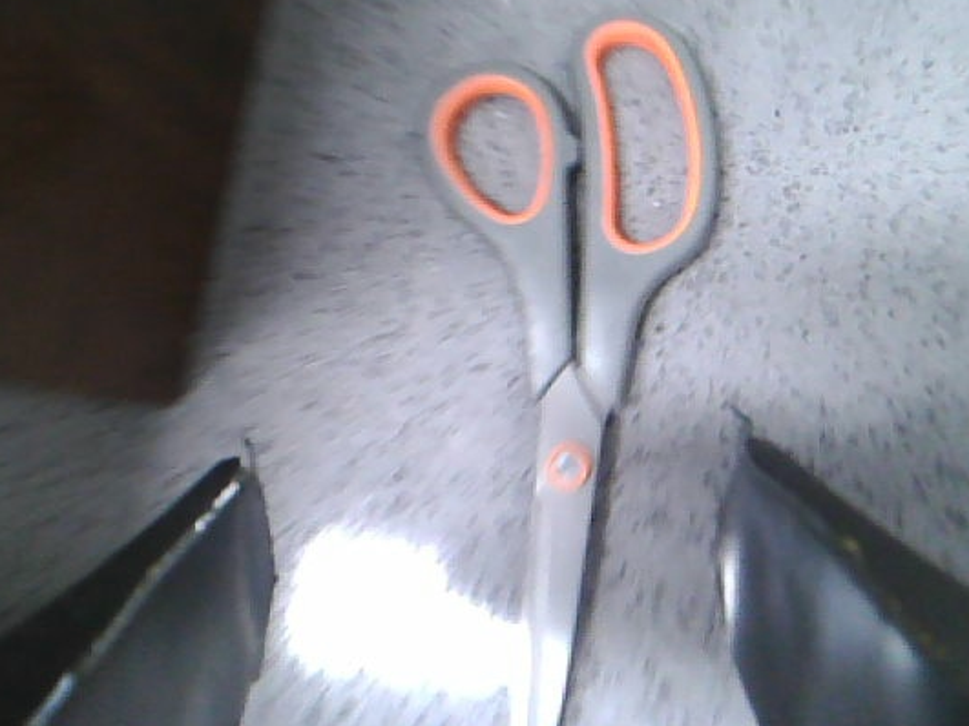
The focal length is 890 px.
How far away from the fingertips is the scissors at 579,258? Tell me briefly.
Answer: Measured at the fingertips, my distance to the scissors at 579,258 is 12.8 centimetres.
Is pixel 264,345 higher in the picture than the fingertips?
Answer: Yes.
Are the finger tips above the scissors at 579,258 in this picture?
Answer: No.
